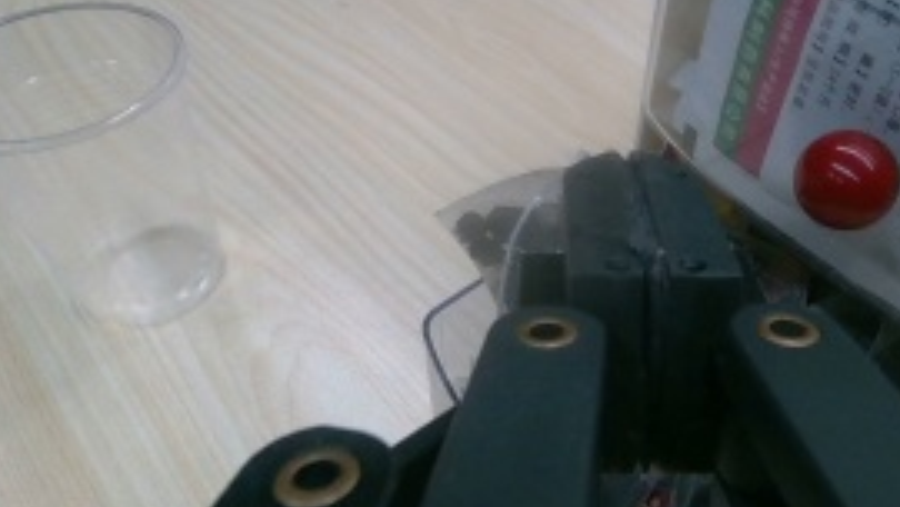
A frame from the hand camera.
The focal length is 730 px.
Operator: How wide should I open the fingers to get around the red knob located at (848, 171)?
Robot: about 0.7 inches
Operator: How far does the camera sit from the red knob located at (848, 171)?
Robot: about 4.8 inches
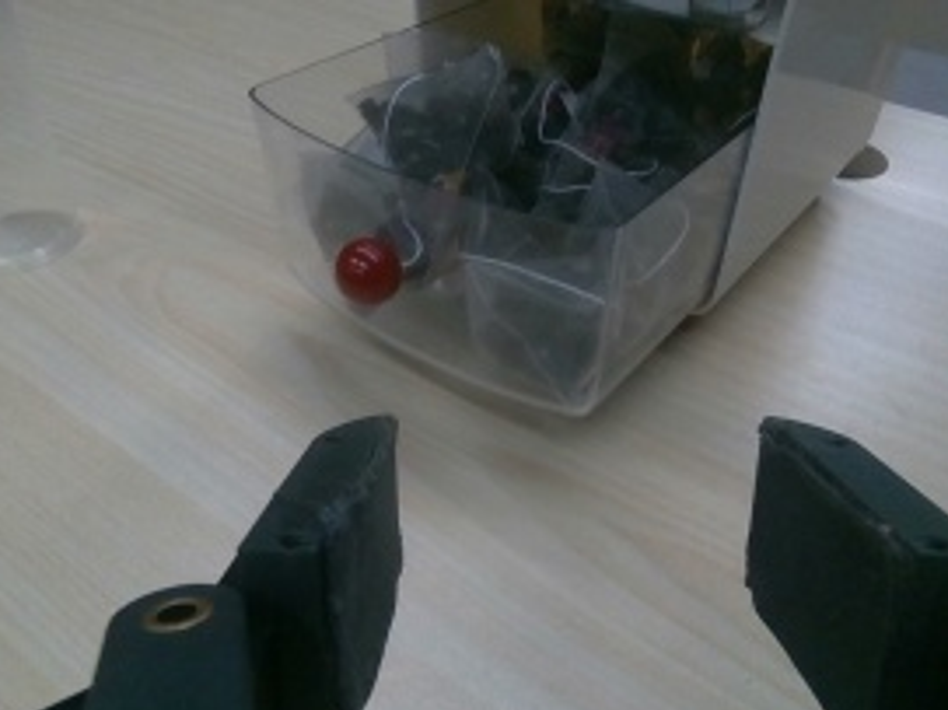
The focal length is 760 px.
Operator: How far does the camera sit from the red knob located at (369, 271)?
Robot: about 7.6 inches
